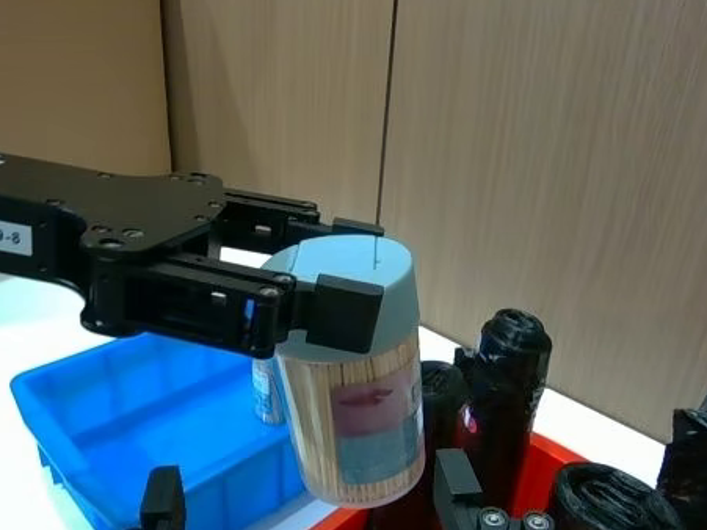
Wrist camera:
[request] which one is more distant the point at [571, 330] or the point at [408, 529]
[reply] The point at [571, 330].
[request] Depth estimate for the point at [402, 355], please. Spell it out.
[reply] One hundred eighty-four millimetres.
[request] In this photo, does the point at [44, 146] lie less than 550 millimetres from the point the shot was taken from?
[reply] No.
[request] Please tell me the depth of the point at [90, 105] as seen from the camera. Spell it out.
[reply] Seven hundred ninety-eight millimetres.
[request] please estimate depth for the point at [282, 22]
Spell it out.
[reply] Six hundred ninety-seven millimetres.
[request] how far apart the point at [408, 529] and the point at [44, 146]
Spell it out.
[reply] Six hundred eighty-eight millimetres.
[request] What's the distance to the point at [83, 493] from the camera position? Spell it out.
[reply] Three hundred thirty-six millimetres.
